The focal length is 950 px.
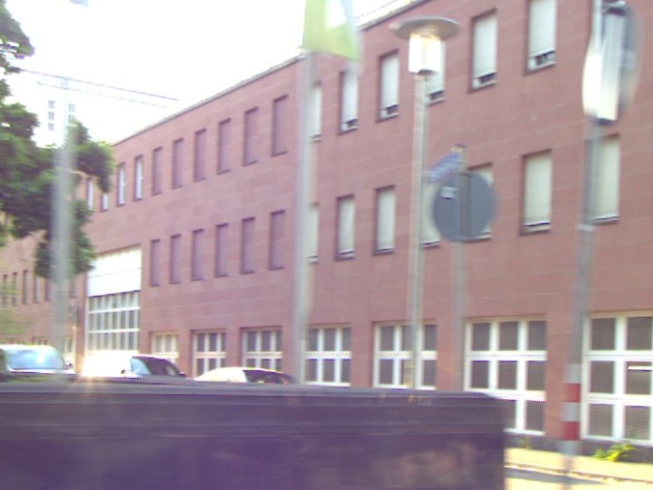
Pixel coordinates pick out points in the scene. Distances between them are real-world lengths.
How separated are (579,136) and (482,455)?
2.79 m

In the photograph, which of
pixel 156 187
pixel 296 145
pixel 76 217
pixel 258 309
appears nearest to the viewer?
pixel 296 145

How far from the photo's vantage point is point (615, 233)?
17.4m

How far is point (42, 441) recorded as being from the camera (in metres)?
5.25

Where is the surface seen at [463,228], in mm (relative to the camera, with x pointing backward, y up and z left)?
(-8427, 122, -1161)

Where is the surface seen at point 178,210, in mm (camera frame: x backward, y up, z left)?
(-30716, 1071, 4803)

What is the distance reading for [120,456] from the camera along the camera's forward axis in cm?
547

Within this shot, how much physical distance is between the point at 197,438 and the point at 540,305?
13.7 metres

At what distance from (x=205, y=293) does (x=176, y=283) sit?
6.10 ft

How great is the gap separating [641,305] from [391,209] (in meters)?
6.85

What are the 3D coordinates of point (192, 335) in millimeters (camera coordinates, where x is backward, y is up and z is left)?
(-29811, -2753, 4256)

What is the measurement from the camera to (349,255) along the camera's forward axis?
23.4 metres

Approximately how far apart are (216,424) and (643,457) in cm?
1186

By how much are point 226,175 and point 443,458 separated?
872 inches

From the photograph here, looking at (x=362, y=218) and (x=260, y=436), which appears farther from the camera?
(x=362, y=218)

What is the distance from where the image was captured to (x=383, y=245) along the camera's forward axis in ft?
73.3

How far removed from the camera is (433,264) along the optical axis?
20947 mm

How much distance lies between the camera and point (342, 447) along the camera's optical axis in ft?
21.1

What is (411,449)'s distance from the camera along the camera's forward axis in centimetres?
678

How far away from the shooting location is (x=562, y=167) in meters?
18.5

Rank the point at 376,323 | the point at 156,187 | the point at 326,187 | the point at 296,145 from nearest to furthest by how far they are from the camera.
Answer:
the point at 296,145
the point at 376,323
the point at 326,187
the point at 156,187

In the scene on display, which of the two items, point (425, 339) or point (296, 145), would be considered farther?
point (425, 339)

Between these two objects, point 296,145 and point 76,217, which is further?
point 76,217
